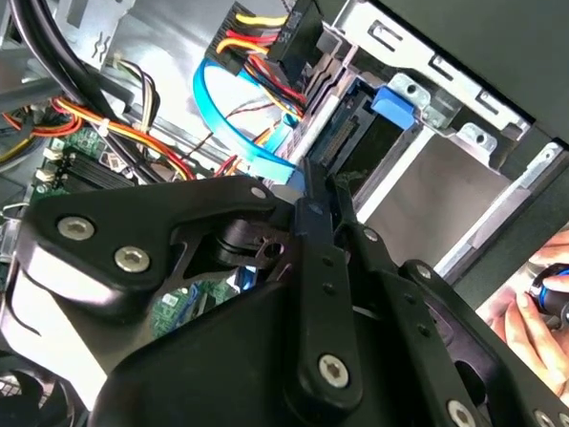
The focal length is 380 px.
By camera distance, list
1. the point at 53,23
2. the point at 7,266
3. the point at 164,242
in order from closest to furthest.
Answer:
the point at 164,242, the point at 53,23, the point at 7,266

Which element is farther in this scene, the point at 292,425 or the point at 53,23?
the point at 53,23

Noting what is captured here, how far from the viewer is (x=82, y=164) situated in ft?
0.98

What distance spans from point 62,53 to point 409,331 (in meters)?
0.19

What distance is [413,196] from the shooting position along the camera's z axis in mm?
260

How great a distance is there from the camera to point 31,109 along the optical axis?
25.6cm

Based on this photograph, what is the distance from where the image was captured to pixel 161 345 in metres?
0.06

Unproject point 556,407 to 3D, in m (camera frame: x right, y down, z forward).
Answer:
(0.059, 0.042, 0.081)

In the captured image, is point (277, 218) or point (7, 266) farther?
point (7, 266)

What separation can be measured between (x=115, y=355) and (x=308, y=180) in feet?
0.29

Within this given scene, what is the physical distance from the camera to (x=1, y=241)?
308mm

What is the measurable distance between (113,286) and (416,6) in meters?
0.12

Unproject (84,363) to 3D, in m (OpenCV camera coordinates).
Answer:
(-0.035, 0.027, 0.067)

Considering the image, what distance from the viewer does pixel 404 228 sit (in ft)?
0.83

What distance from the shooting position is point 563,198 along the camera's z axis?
14.3 centimetres

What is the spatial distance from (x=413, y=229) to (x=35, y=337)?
0.21 m

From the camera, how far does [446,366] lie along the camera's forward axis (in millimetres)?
74

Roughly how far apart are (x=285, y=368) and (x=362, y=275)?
0.04 metres

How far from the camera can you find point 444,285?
112 mm

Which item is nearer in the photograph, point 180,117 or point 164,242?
point 164,242

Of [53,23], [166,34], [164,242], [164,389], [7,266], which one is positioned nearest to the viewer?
[164,389]

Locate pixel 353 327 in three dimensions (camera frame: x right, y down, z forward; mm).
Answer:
(14, 23, 75)

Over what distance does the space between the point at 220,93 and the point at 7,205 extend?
19.0 centimetres
